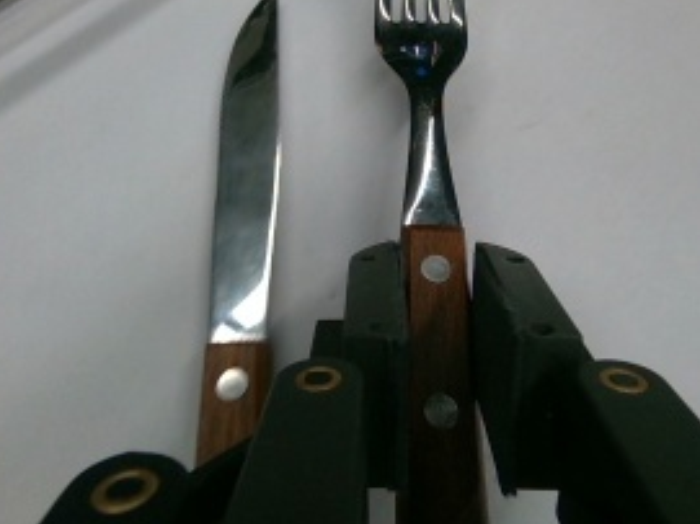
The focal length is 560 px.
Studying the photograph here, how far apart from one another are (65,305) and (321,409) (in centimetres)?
9.1

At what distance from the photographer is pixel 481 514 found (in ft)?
0.259

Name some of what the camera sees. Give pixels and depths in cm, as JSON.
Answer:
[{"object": "fork", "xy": [435, 205], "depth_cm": 10.7}]

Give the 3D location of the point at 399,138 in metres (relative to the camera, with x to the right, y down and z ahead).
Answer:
(0.013, -0.033, 0.147)

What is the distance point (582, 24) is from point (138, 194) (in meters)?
0.135

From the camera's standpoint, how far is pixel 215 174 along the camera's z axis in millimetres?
143

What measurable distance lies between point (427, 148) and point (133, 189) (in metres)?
0.075

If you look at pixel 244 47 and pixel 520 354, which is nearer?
pixel 520 354

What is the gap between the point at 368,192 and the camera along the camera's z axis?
0.460 feet

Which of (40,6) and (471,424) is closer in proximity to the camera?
(471,424)

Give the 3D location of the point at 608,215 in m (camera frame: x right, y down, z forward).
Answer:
(0.065, -0.012, 0.136)

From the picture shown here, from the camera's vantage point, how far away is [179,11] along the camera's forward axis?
16.8 cm

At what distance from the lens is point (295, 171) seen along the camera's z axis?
0.143 m

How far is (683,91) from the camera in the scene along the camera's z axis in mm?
152

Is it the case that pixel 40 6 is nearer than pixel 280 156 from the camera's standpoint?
No

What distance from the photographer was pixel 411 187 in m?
0.111

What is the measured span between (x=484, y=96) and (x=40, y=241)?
11.8 centimetres

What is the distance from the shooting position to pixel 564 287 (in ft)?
0.421
